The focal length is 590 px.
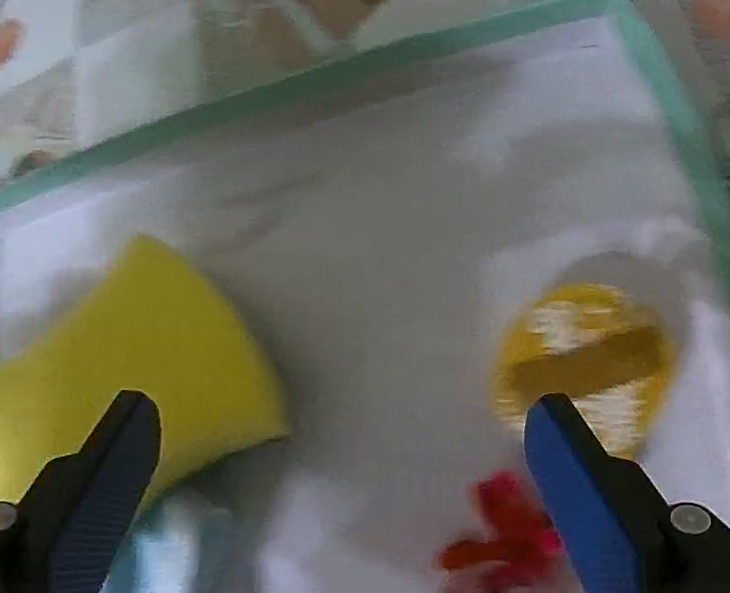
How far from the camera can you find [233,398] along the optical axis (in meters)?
0.15

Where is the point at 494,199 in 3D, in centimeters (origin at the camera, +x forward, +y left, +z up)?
(18.2, -4.1, 3.0)

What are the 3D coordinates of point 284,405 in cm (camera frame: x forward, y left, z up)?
(18.6, 2.5, -3.5)

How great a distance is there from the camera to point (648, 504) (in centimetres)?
7.9

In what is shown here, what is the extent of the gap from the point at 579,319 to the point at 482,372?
0.04m

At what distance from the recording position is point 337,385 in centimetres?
18.3

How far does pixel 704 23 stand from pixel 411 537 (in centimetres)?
20.9

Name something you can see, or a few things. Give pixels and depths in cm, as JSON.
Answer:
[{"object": "blue face mask", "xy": [161, 591], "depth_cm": 16.6}, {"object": "yellow round packet", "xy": [591, 360], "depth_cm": 15.2}]

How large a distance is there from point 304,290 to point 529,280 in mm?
72

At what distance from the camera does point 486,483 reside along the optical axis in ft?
0.52

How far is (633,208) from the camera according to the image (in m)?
0.17

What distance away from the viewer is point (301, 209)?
19.4 cm

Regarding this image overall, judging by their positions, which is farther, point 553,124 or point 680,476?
point 553,124

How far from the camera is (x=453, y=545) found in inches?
6.45

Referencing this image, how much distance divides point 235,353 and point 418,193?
0.256ft

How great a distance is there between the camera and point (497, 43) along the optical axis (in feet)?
0.56

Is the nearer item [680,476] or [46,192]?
[680,476]
